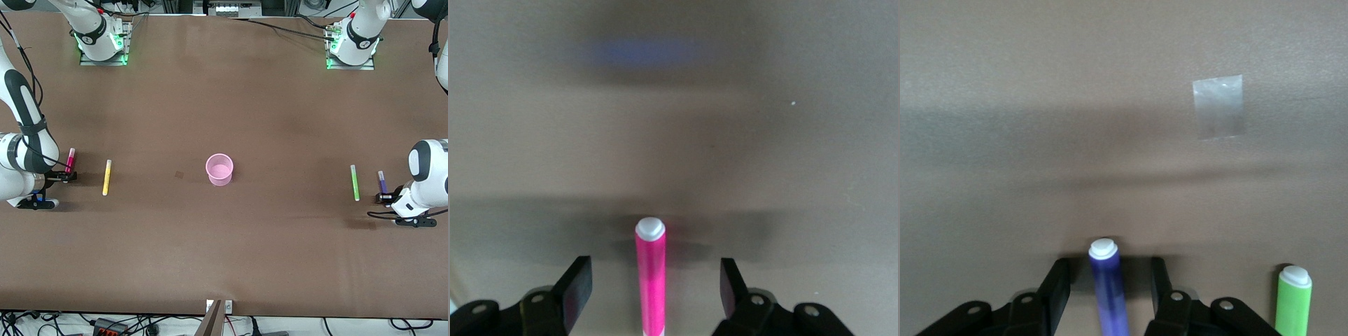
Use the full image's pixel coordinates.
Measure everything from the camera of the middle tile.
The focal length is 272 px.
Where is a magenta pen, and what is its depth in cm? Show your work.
Location: (651, 281)
Endpoints: (638, 276), (665, 276)
Size in the image = 665 − 638 = 27 px
True size ≈ 1.5 cm
Depth = focal length × true size ÷ size in the image = 272 × 1.5 ÷ 27 = 15.1 cm
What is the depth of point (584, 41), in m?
0.105
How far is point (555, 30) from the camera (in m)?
0.103
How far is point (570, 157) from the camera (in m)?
0.131
